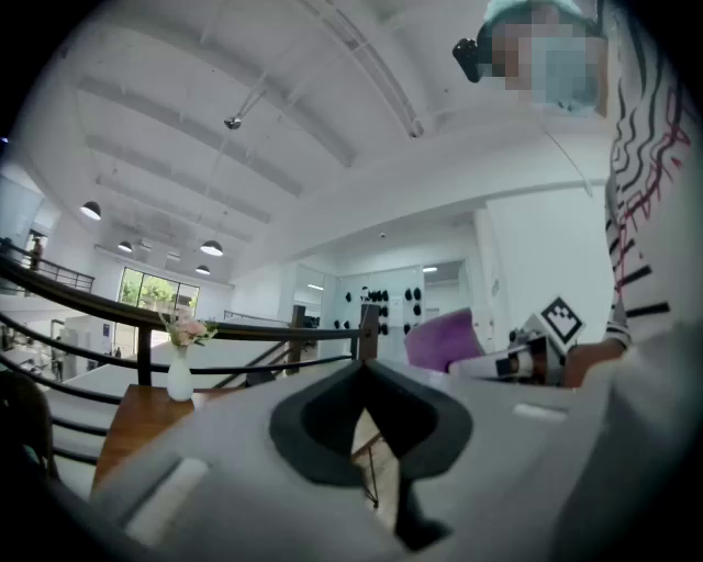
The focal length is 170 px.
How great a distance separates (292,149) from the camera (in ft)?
8.498

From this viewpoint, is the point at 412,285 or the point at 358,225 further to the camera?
the point at 412,285

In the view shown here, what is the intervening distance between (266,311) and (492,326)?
4.650 metres

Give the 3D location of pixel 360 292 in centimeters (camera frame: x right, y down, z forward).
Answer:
(5.7, 37.0, 486.2)

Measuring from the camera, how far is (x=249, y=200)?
3.586 m

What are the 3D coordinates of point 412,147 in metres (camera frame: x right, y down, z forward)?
(0.823, -2.048, 2.083)

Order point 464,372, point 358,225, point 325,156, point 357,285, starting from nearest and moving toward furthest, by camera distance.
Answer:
point 464,372 < point 358,225 < point 325,156 < point 357,285

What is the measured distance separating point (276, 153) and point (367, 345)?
3.816 m

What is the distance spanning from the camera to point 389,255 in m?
4.428

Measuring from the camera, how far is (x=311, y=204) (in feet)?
10.424

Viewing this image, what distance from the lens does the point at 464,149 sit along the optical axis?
1.564 m

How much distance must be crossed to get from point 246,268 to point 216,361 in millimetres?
3432

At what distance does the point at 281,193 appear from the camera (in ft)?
11.683

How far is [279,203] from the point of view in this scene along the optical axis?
12.589 feet

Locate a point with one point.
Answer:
(361, 369)

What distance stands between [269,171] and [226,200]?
1.522m

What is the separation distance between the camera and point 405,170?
6.551 ft

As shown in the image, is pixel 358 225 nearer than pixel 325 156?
Yes
